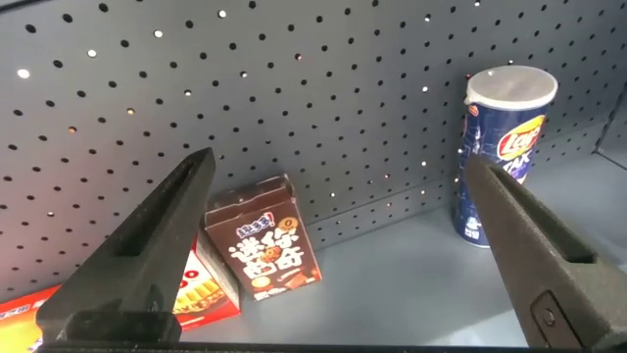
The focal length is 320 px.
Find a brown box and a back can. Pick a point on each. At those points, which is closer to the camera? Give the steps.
Brown box: at (262, 248), depth ~ 34.8 cm
Back can: at (502, 147), depth ~ 29.9 cm
Comparison: 29.9 < 34.8
Closer to the camera: back can
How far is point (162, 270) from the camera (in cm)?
8.6
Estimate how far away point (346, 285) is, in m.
0.400
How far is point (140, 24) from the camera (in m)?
0.237
